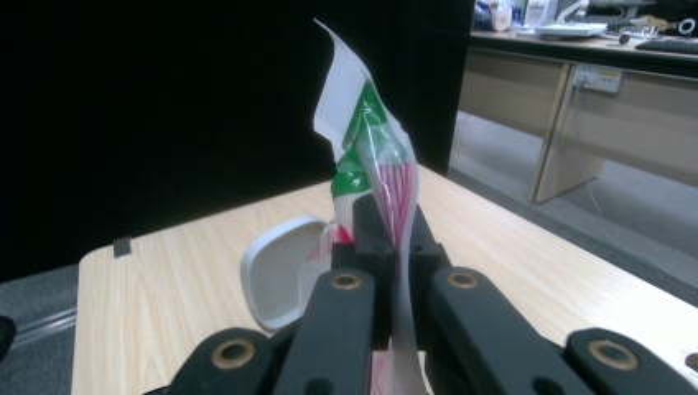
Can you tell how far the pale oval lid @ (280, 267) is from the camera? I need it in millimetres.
242
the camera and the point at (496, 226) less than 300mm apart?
No.
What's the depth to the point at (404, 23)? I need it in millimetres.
1207
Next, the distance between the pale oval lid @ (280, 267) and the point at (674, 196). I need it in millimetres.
2407
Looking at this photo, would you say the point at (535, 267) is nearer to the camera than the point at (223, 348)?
No.
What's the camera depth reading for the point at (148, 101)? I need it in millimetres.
929
